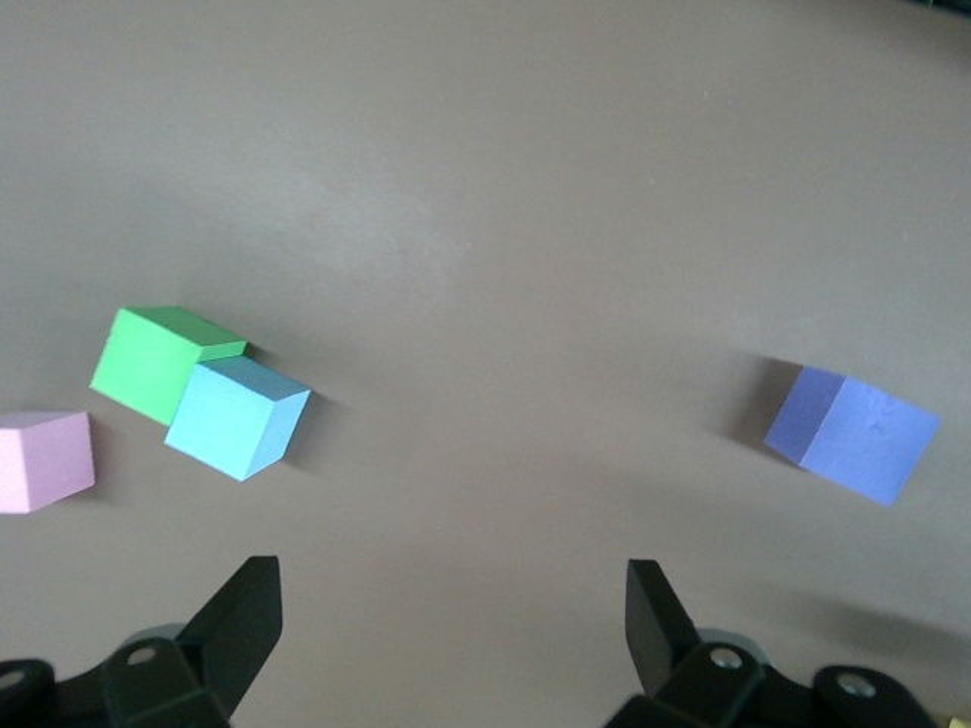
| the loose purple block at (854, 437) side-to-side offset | Right by 0.227 metres |
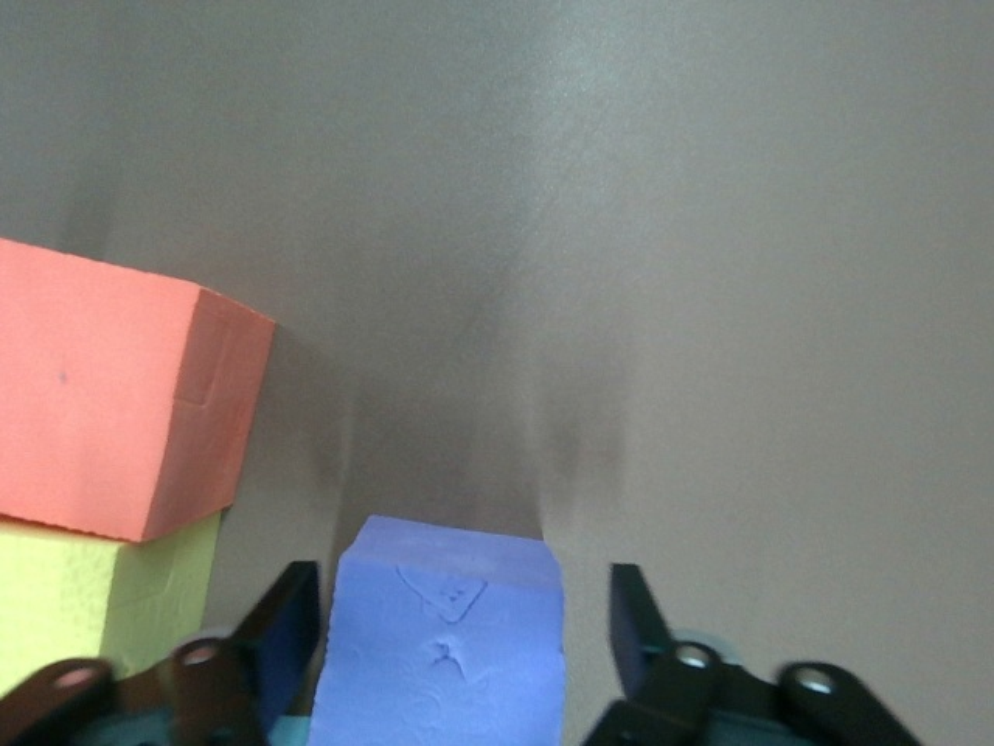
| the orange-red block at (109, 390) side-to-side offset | Left by 0.079 metres |
